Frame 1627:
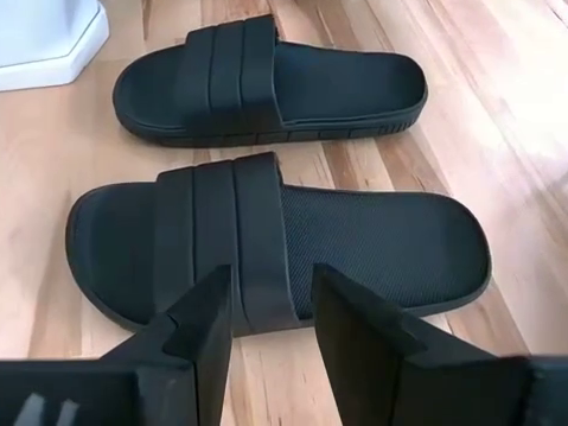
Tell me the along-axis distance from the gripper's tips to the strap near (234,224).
8.9 cm
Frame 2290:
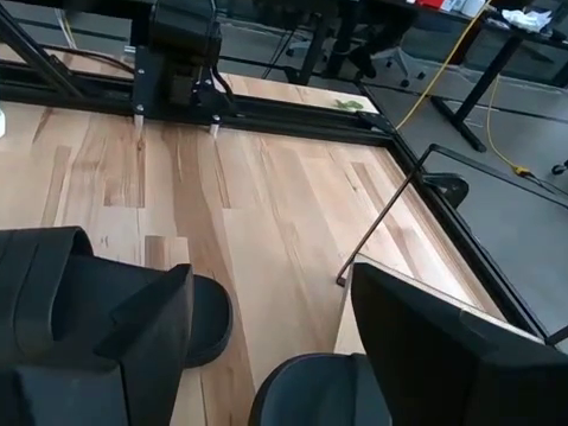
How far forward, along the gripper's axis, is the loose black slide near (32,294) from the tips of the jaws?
12.7 cm
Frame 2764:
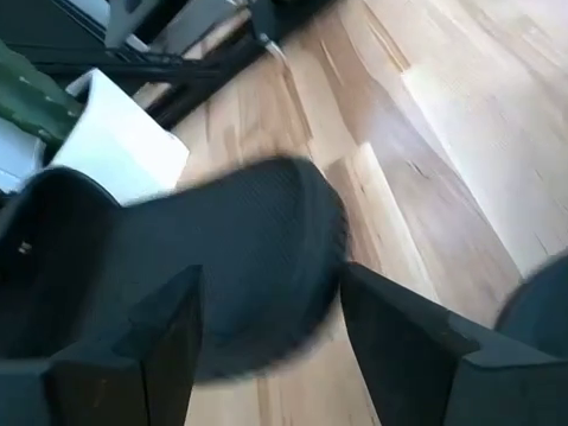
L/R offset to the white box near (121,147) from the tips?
left by 14.5 cm
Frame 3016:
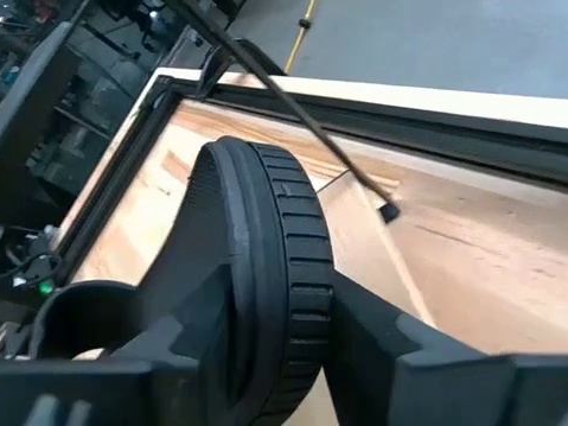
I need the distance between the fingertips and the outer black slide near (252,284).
2.5 cm
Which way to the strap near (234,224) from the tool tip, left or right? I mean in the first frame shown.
left
